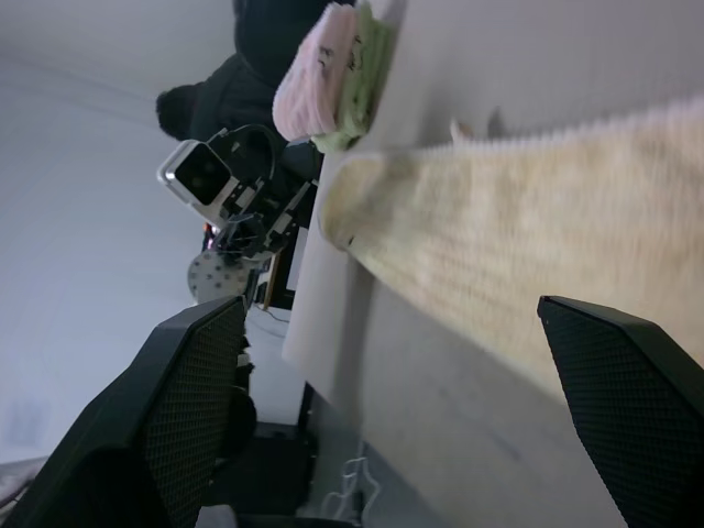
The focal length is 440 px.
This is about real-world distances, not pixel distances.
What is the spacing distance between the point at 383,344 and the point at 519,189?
18.2 centimetres

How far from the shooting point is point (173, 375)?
0.065m

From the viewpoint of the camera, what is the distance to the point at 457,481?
24.3 centimetres

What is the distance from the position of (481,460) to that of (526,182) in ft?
0.488

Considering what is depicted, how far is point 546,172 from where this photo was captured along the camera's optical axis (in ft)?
0.692

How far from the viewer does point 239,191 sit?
0.354 metres

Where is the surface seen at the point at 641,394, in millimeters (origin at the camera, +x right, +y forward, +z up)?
(46, 67, -20)

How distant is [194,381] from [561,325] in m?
0.076

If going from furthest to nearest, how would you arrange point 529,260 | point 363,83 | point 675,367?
point 363,83 → point 529,260 → point 675,367

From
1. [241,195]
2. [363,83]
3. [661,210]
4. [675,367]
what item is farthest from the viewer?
[363,83]

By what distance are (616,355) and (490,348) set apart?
171 mm

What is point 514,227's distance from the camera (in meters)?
0.230

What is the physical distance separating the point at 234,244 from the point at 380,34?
337 millimetres

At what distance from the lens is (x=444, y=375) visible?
273 mm

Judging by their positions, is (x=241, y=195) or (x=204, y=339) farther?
(x=241, y=195)

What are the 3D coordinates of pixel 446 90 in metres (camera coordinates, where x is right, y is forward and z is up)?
(0.077, 0.337, 0.136)

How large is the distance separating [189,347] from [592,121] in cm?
19.8

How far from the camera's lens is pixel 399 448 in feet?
1.000

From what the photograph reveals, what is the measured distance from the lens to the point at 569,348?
0.297ft

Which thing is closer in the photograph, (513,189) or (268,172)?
(513,189)

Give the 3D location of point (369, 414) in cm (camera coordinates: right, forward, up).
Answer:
(1.8, 36.0, -12.5)

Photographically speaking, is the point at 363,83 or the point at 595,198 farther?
the point at 363,83

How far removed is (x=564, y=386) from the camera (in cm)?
9.2
